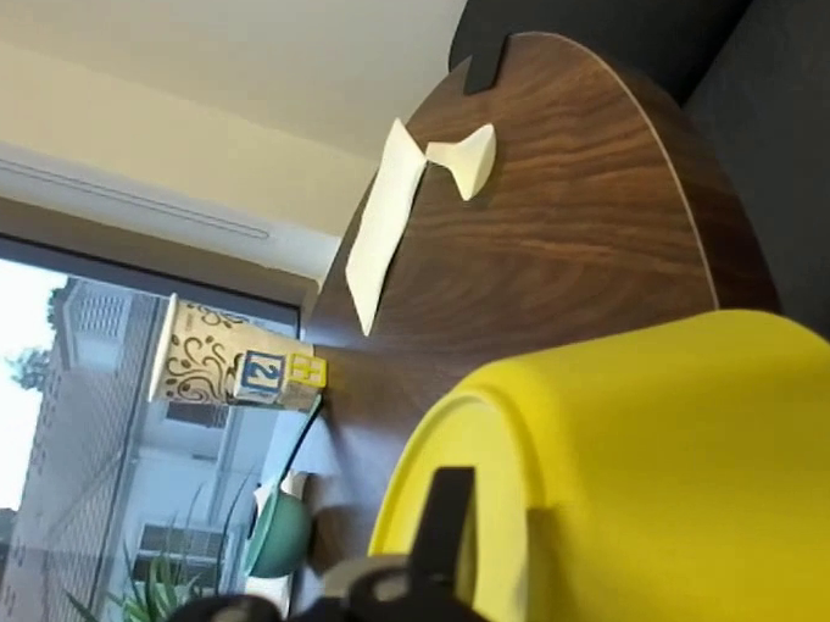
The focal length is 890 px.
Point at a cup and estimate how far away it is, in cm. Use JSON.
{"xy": [212, 339], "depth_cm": 69.7}
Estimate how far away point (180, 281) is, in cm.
172.3
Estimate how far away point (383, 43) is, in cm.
184.7
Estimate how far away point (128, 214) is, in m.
1.653
